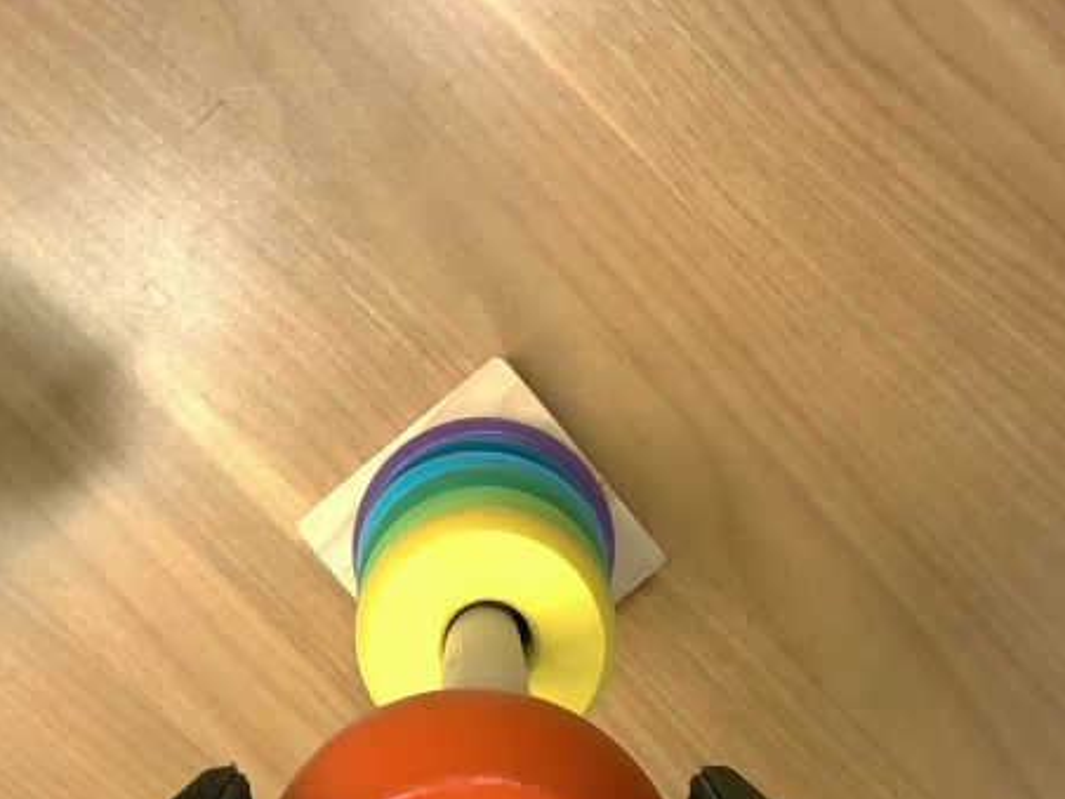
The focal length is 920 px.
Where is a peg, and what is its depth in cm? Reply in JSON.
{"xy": [484, 651], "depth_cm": 14.8}
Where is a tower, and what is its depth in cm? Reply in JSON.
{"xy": [484, 493], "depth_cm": 18.6}
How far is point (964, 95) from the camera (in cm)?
29.2
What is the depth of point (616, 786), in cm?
8.8
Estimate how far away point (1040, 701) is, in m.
0.312
